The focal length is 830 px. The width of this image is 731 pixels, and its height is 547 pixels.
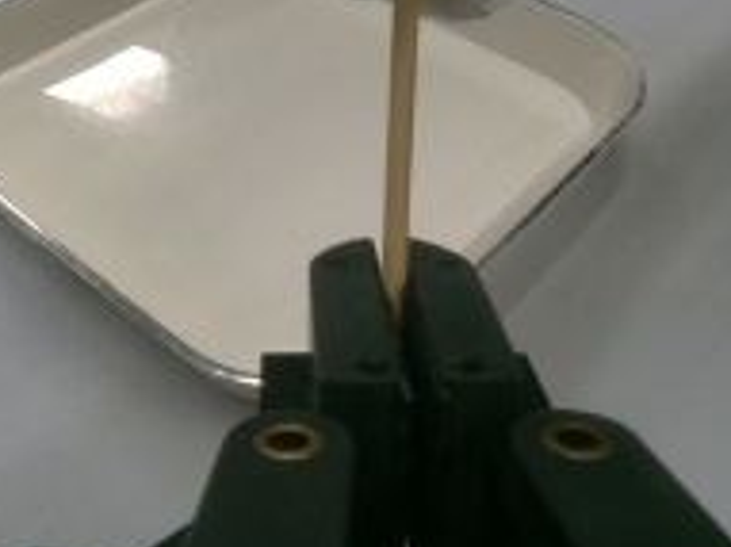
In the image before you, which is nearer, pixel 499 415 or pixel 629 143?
pixel 499 415

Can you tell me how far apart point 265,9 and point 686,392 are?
0.162 metres

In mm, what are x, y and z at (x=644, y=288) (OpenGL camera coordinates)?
(63, -3, -195)

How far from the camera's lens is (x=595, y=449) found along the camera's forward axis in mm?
73

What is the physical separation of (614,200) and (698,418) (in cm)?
6.3

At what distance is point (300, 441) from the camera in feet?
0.240

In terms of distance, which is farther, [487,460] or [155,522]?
[155,522]

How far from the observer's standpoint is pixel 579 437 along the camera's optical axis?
0.075 meters

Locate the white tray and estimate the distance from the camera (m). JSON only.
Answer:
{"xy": [63, 185], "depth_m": 0.196}

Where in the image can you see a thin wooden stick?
(403, 128)

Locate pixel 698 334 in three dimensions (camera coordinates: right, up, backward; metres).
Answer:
(0.072, -0.013, -0.188)

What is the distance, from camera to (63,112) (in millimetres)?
213

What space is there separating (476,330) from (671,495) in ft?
0.088

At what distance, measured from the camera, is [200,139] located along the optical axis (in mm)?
212

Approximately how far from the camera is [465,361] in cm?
8.2

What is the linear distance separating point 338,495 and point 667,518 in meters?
0.025

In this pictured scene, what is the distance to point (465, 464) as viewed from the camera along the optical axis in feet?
0.258

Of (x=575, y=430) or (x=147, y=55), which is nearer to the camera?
(x=575, y=430)

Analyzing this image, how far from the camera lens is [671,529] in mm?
62
